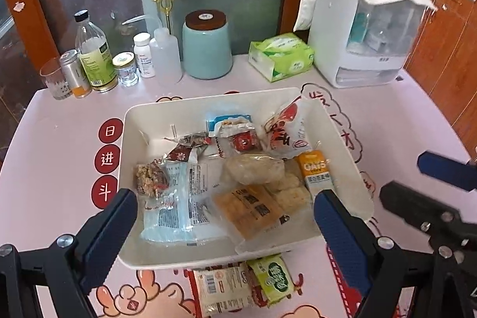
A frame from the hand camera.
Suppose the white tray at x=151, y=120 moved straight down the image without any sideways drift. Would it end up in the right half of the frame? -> no
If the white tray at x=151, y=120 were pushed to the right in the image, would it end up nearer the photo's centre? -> yes
